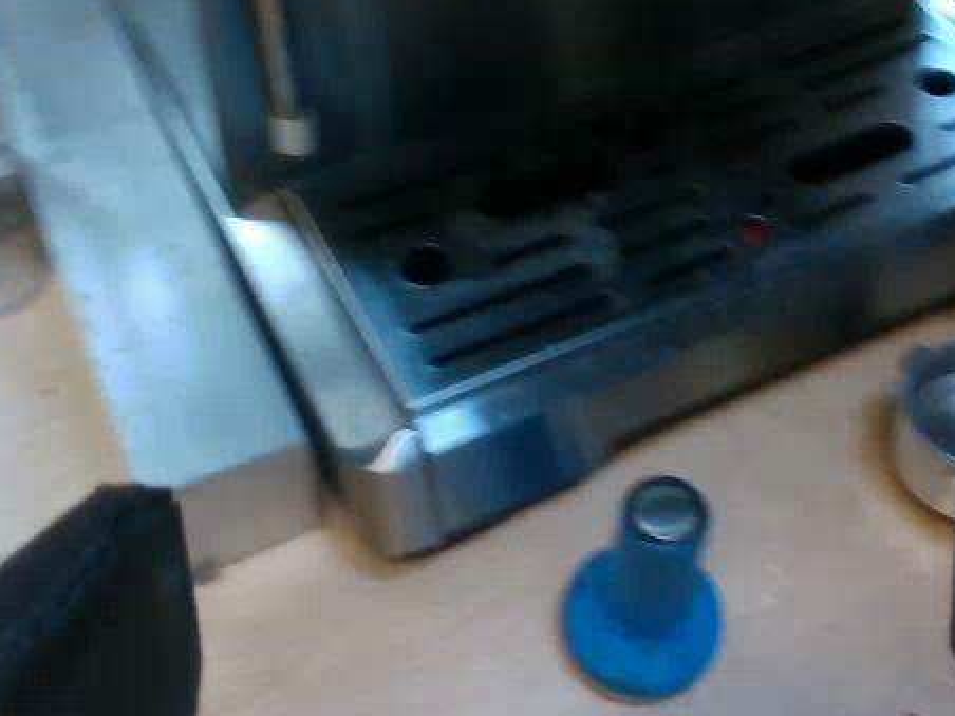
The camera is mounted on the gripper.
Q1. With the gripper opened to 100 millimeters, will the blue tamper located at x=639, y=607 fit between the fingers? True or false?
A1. True

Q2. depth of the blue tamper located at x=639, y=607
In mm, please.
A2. Depth: 370 millimeters.

